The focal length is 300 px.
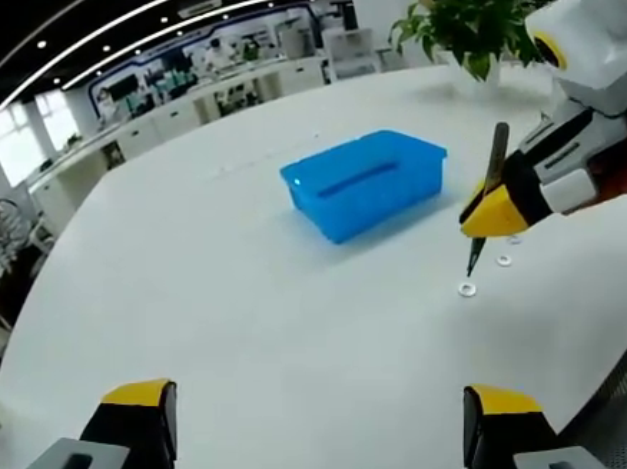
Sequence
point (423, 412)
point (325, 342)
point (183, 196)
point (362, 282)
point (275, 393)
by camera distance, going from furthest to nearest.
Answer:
point (183, 196), point (362, 282), point (325, 342), point (275, 393), point (423, 412)

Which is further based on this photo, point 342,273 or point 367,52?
point 367,52

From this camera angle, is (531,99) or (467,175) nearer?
(467,175)

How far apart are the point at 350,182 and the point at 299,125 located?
1.133 ft

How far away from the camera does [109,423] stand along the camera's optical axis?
0.06 meters

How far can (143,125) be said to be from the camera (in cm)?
221.6

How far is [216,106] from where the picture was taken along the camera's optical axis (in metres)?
4.08

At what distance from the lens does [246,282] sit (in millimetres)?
292

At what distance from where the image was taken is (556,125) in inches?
5.57

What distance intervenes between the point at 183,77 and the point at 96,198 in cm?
496.1

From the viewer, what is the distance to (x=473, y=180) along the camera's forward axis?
34.3 cm

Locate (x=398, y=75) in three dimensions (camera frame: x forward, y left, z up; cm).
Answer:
(100.7, -32.1, 61.3)

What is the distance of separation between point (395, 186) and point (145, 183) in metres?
0.61

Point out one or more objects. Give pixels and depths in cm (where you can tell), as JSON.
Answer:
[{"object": "small metal ring washer", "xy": [467, 289]}, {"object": "potted plant", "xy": [478, 12], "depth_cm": 44.2}]

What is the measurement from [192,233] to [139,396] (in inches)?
13.27

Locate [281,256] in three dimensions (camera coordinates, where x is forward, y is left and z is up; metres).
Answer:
(0.312, 0.033, -0.023)

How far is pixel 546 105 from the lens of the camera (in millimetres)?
542

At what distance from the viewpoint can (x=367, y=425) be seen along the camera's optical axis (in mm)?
160
